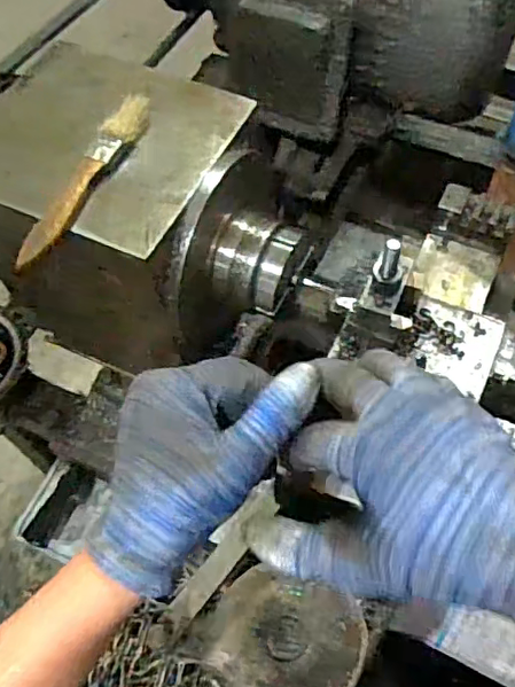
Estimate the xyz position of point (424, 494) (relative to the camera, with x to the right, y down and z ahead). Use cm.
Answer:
(6.3, 5.7, 23.5)

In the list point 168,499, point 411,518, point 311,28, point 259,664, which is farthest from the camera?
point 311,28

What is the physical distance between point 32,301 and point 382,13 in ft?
1.359

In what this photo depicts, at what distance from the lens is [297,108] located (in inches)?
25.53

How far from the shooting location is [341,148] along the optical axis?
0.719 m

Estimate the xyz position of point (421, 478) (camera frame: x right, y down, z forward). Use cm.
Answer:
(6.2, 5.1, 23.6)

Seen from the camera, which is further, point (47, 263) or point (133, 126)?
point (47, 263)

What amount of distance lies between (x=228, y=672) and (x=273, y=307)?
0.810ft

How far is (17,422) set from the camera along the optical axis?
0.685 m

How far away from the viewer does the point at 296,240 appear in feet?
1.525

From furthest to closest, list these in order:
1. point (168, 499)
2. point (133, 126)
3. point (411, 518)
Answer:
point (133, 126) → point (168, 499) → point (411, 518)

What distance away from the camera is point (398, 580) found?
0.239m

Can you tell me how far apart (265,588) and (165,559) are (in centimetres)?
16.1

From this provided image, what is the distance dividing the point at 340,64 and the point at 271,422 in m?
0.450

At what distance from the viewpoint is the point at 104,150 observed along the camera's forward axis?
0.439m

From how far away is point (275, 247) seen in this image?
46.0 centimetres

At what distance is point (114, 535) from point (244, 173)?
50.0 cm

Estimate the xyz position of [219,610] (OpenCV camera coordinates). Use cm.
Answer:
(-2.5, 17.6, 41.4)

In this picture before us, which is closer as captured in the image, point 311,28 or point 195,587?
point 195,587

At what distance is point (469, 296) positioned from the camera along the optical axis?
53.8 cm

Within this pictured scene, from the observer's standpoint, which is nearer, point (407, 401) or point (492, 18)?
point (407, 401)

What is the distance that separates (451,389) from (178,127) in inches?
11.28

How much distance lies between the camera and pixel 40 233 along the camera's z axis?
0.410 meters
